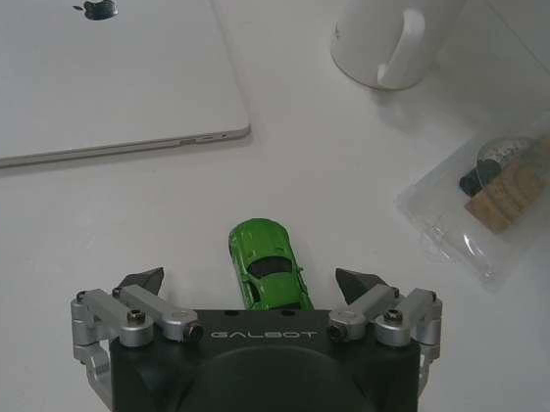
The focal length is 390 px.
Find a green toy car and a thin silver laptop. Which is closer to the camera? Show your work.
Green toy car: pixel (263, 258), depth ≈ 22.9 cm
Thin silver laptop: pixel (93, 54), depth ≈ 31.5 cm
Compare the depths: 22.9 < 31.5
Closer: green toy car
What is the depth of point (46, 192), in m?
0.26
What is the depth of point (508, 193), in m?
0.28
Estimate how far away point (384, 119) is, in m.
0.33
